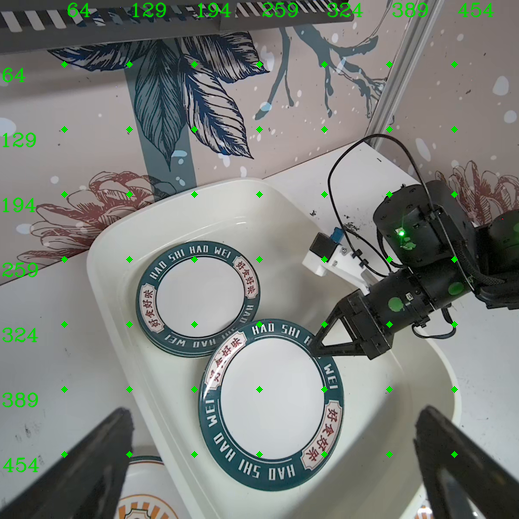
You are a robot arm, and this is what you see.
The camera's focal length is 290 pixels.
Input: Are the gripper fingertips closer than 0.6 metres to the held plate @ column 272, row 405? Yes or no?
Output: yes
